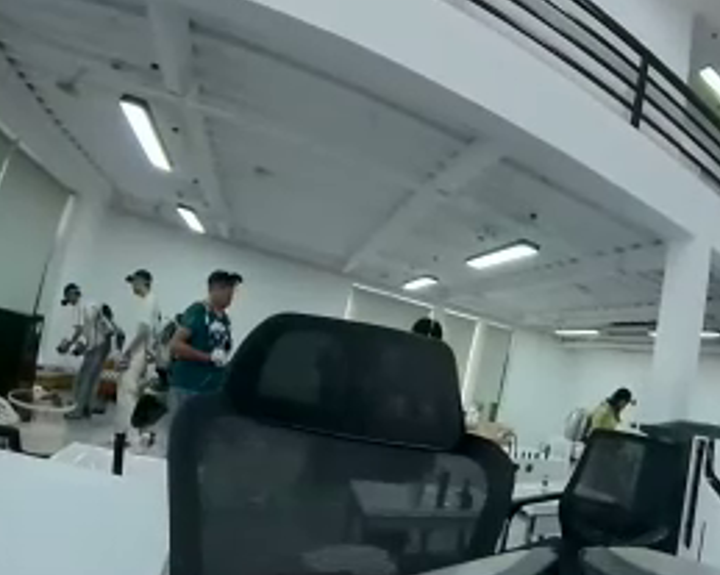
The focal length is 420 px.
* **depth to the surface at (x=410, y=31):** 1.81 m
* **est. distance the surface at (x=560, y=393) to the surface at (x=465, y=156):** 4.00 m
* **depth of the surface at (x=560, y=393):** 5.23 m
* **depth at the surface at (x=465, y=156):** 2.70 m
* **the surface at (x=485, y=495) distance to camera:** 0.56 m
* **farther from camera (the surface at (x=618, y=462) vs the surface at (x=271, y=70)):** the surface at (x=271, y=70)
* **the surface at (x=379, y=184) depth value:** 3.78 m
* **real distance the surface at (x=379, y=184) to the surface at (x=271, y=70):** 1.45 m
